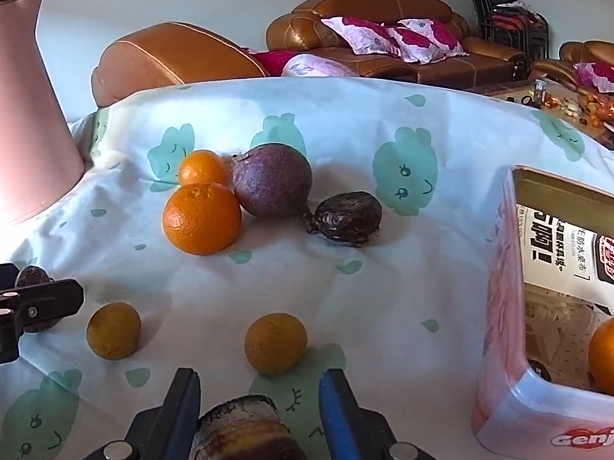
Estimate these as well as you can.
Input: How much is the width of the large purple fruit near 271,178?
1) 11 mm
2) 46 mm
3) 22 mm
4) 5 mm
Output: 2
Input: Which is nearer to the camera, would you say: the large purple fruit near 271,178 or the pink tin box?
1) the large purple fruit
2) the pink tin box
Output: 2
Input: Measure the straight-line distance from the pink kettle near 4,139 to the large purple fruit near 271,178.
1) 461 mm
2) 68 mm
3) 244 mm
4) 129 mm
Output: 3
